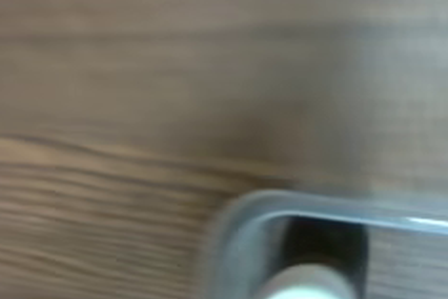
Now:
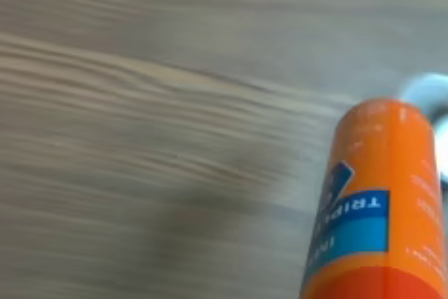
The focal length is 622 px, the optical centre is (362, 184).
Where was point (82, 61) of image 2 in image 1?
out of view
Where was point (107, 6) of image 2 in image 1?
out of view
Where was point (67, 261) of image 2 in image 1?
out of view
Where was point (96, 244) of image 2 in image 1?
out of view
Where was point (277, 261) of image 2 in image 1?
out of view
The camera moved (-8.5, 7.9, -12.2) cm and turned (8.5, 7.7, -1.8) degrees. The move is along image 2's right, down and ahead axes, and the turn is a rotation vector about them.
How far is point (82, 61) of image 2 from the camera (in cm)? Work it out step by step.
Same point in image 1: out of view, so can't triangulate
Depth by eye ≈ 35.4 cm
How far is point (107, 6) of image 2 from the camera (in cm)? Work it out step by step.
Same point in image 1: out of view, so can't triangulate
Depth by eye ≈ 35.6 cm
